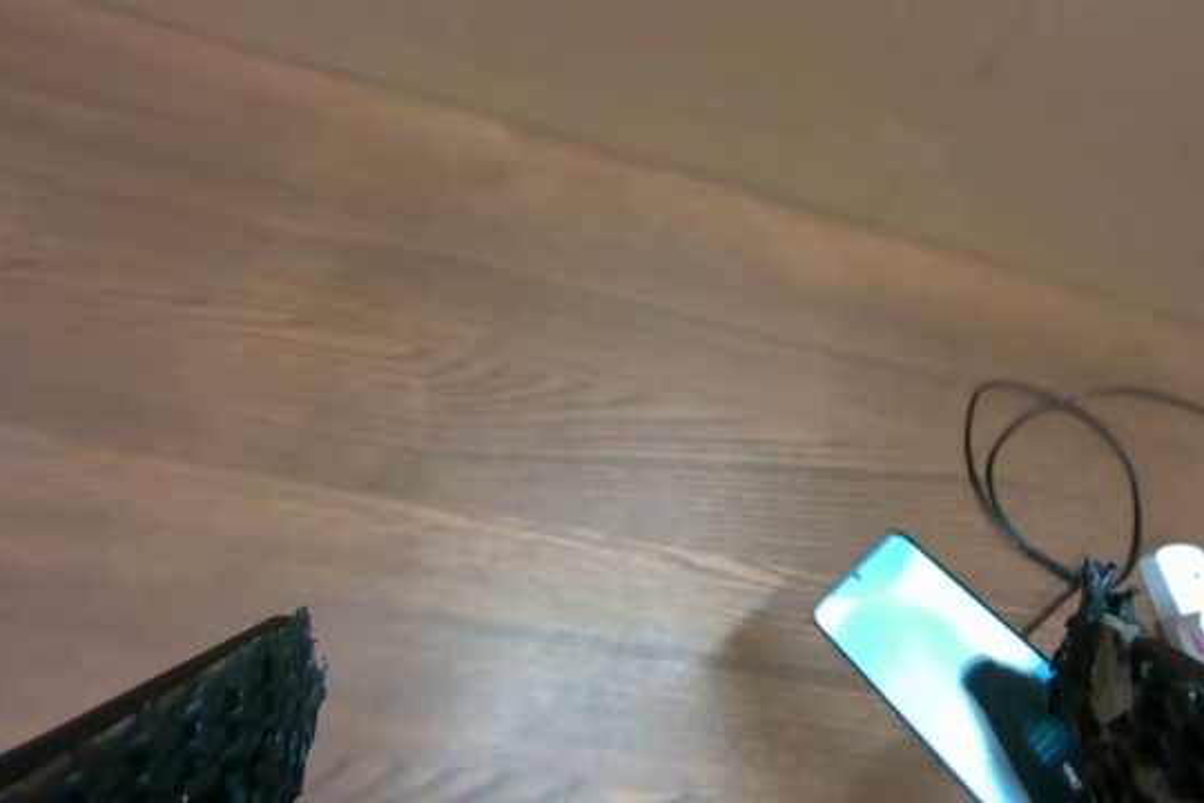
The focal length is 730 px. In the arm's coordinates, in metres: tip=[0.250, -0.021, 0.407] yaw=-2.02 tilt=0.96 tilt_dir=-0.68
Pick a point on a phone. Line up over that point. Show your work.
Phone: at (942, 656)
Spot straight below the gripper: (467, 741)
Error right in the image ≈ 0.227 m
Error up in the image ≈ 0.040 m
Image right, in the arm's axes = (cos(yaw), sin(yaw)) = (cos(-2.02), sin(-2.02)) = (-0.434, -0.901)
Image up, in the arm's axes = (-sin(yaw), cos(yaw)) = (0.901, -0.434)
Move = error right × image right + error up × image up = 0.227 × (-0.434, -0.901) + 0.040 × (0.901, -0.434) = (-0.062, -0.222) m
Goal = tip + move = (0.250, -0.021) + (-0.062, -0.222) = (0.188, -0.243) m
Distance to move = √((-0.062)² + (-0.222)²) = 0.230 m
Lined up before the move (within 0.02 m)? 0.230 ≥ 0.02, so no
